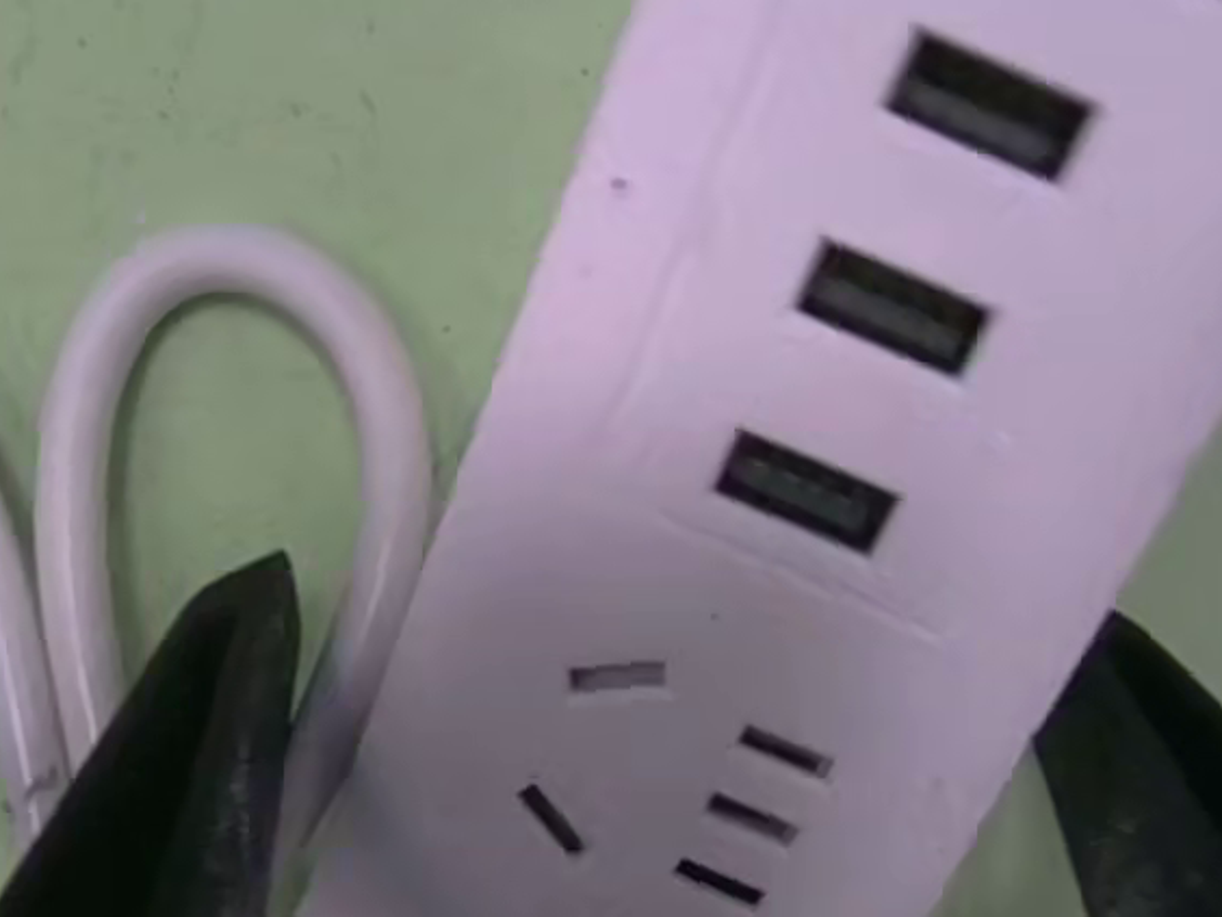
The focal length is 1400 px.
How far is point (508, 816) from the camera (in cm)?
11.1
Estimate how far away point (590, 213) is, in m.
0.093
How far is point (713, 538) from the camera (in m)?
0.100
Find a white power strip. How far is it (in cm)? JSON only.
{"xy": [999, 107], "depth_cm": 8.6}
